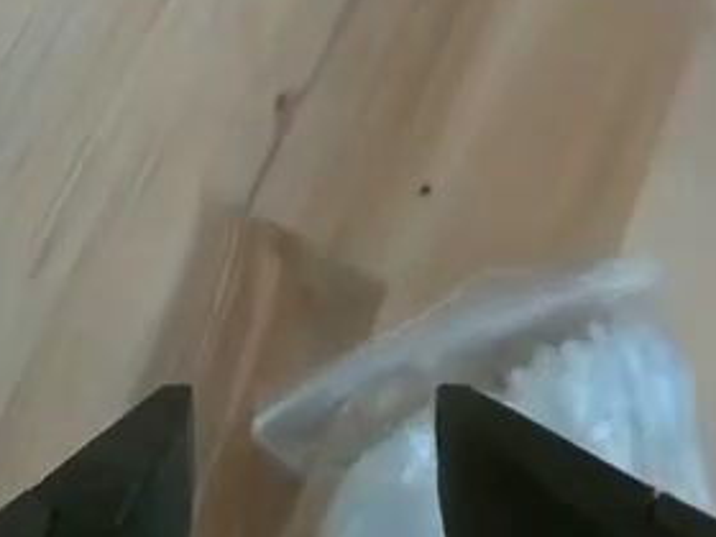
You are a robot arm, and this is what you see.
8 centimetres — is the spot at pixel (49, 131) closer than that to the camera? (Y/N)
N

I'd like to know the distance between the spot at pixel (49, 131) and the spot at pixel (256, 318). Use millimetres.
About 52 millimetres apart.

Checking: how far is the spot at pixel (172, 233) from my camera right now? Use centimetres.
Maybe 15.2 centimetres.

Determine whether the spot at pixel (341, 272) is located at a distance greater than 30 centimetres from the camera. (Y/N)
N

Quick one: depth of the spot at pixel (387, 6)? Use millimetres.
178 millimetres, roughly.

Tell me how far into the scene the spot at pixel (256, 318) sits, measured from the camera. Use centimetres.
Maybe 15.5 centimetres.

